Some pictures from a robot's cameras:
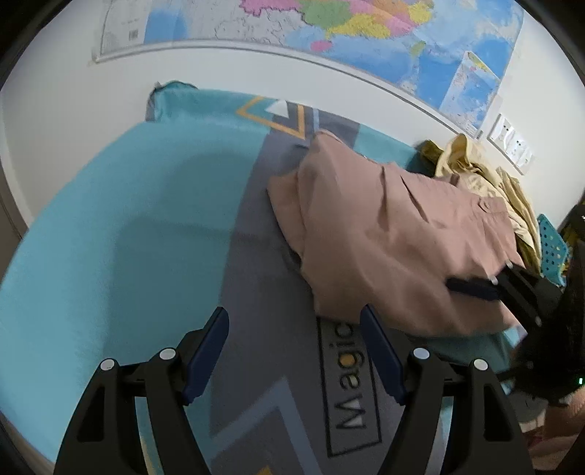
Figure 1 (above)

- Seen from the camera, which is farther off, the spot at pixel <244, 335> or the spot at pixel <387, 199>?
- the spot at pixel <387, 199>
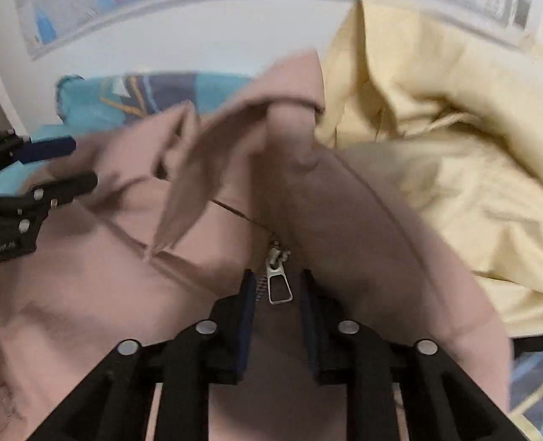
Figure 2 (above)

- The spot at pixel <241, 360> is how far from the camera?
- 2.7 in
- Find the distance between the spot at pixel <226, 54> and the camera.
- 8.9 in
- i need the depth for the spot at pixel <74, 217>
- 6.3 in
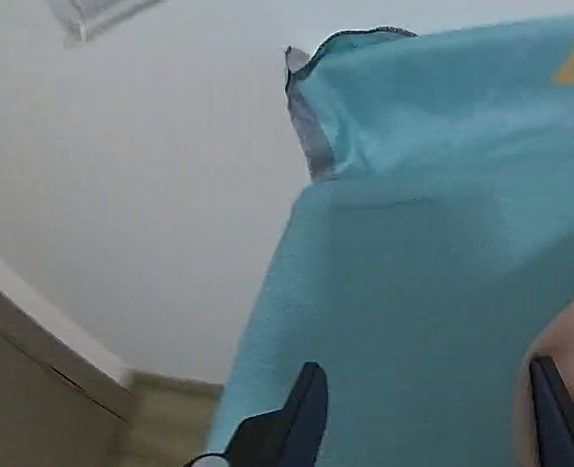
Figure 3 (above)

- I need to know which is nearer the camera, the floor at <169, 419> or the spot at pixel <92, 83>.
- the spot at pixel <92, 83>
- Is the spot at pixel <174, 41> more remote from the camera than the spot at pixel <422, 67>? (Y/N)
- Y
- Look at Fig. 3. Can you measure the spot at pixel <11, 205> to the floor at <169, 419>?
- 28.5 in
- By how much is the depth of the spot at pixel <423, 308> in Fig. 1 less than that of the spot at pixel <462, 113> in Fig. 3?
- 6.9 in
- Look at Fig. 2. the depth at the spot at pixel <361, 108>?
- 5.5 in
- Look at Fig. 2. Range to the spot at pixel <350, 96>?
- 5.5 in
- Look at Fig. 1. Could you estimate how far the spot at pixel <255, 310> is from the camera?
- 5.5 in
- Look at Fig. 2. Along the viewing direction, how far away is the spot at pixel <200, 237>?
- 5.7 in
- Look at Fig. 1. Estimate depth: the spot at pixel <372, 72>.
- 11.7 in
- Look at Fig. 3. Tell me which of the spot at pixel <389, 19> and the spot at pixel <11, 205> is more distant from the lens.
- the spot at pixel <11, 205>
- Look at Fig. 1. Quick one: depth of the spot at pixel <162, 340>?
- 4.3 in
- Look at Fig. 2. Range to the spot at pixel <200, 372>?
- 2.3 in
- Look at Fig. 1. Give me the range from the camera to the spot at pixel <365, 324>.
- 3.9 in
